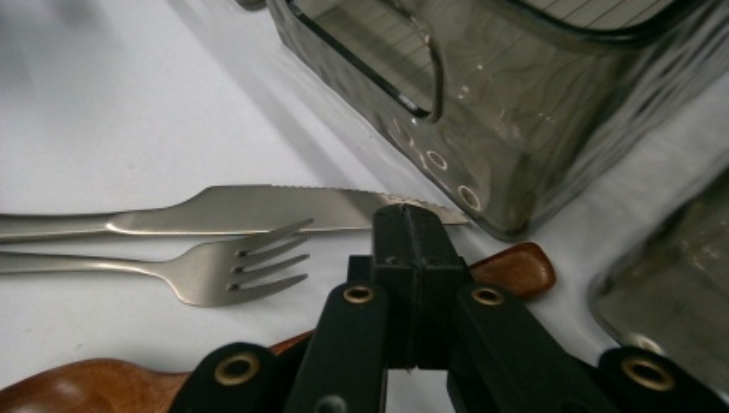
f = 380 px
Which is closer: pixel [392, 197], pixel [336, 28]? Pixel [392, 197]
How far are pixel [348, 245] and pixel [392, 197] from each other? (in millimeters) Approx. 22 millimetres
From the camera, how far is pixel [238, 289]? (in millimeters) Approx. 122 millimetres
